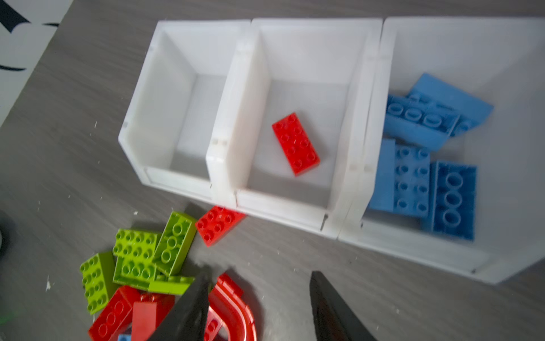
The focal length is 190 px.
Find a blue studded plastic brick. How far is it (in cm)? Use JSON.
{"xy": [453, 183], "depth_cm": 17.8}
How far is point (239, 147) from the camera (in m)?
0.20
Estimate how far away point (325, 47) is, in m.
0.19
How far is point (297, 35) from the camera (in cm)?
18.6
